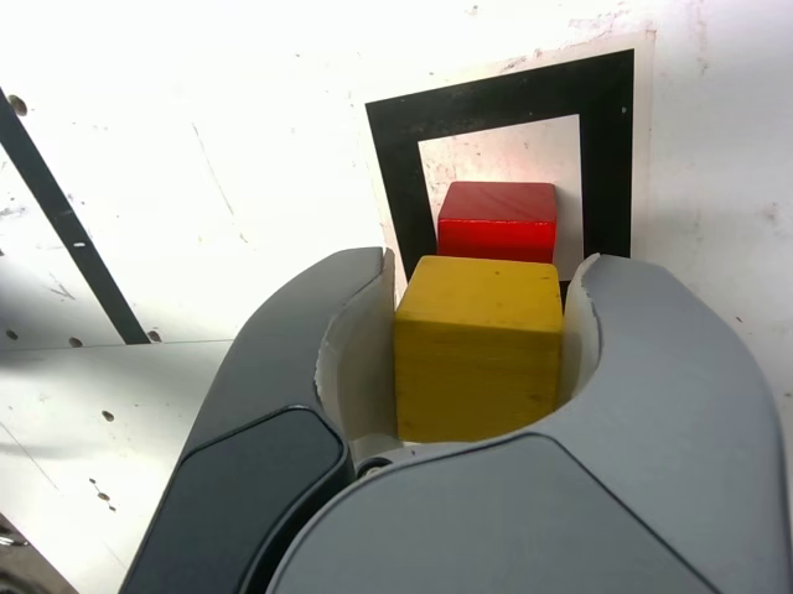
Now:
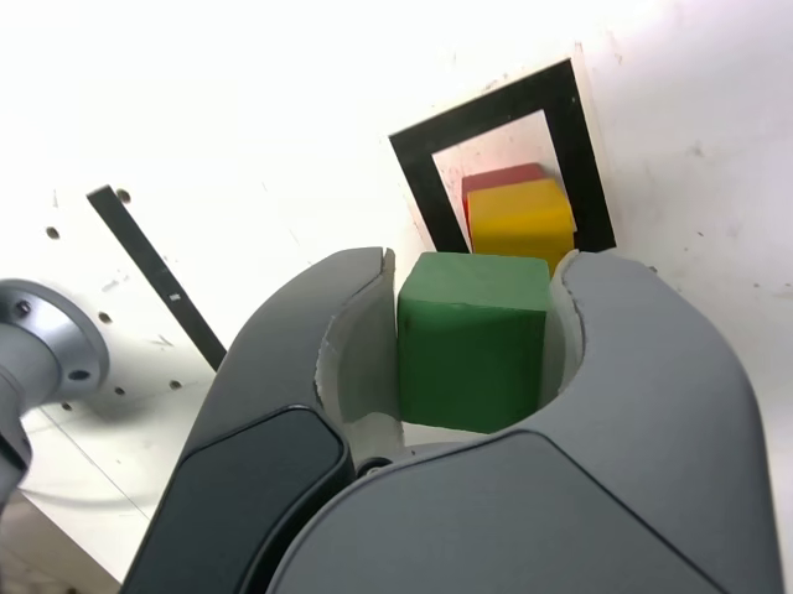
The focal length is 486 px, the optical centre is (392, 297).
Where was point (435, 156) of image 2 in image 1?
[422, 144]
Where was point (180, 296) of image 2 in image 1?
[85, 244]
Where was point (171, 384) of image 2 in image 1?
[71, 340]
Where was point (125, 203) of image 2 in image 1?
[20, 115]
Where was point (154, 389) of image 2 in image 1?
[51, 341]
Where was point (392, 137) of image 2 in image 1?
[369, 106]
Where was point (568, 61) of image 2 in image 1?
[630, 52]
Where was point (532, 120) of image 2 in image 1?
[560, 126]
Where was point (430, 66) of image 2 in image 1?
[438, 17]
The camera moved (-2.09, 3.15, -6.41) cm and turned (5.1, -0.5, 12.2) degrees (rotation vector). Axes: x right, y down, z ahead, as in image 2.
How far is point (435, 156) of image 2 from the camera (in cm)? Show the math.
In image 1: (422, 144)
Lens distortion: small
With the camera's turn undone = (422, 144) rotated by (-5.1, 0.5, -12.2) degrees = (398, 187)
Shift in x = 398 - 435 = -37 px
Pixels from centre = 398 - 392 = 6 px
Depth = (focal length * move right - pixels from centre * move ahead) / shift = (486 * (-2.09) - 6 * (-6.41)) / (-37) = (-1015.74 - (-38.46)) / (-37) = -977.28 / (-37) = 26.4 cm
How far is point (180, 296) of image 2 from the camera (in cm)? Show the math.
In image 1: (85, 244)
Lens distortion: small
With the camera's turn undone = (85, 244) rotated by (-5.1, 0.5, -12.2) degrees = (91, 352)
Shift in x = 91 - 180 = -89 px
Pixels from centre = 91 - 392 = -301 px
Depth = (focal length * move right - pixels from centre * move ahead) / shift = (486 * (-2.09) - (-301) * (-6.41)) / (-89) = (-1015.74 - 1929.41) / (-89) = -2945.15 / (-89) = 33.1 cm
